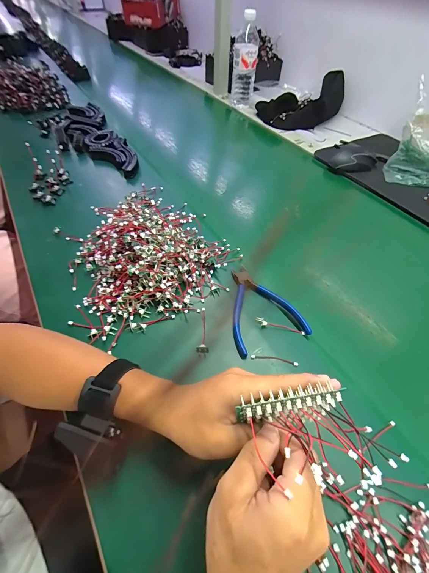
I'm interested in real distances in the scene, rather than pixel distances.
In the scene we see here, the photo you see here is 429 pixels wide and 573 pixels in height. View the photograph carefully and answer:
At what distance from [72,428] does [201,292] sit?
0.22 metres

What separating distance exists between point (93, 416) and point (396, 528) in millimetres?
296

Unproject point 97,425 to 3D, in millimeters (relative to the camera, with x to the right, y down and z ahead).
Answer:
(-112, 133, 259)

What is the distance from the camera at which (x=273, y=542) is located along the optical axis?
156 millimetres

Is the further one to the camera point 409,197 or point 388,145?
point 388,145

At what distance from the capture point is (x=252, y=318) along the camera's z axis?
38.1 centimetres

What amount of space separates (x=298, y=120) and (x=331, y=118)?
15.0 centimetres

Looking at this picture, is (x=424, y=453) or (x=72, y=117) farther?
(x=72, y=117)

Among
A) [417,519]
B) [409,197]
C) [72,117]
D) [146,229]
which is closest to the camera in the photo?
[417,519]

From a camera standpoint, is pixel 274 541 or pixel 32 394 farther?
pixel 32 394

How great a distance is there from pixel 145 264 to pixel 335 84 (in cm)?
88.0

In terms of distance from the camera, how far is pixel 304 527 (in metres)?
0.16

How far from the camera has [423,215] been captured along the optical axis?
0.55 meters

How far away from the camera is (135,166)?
0.58 metres

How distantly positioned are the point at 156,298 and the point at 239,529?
27.0cm

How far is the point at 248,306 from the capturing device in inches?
15.40

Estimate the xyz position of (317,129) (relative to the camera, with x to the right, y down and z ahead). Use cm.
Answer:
(31.1, -47.4, 81.2)

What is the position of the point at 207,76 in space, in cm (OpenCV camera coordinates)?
(-2.6, -81.3, 104.0)

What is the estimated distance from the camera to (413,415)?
0.43m

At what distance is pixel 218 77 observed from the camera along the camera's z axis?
1.00 m

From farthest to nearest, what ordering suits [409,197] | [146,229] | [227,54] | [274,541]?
[227,54], [409,197], [146,229], [274,541]

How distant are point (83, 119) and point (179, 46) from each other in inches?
41.82

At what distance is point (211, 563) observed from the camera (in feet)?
0.57
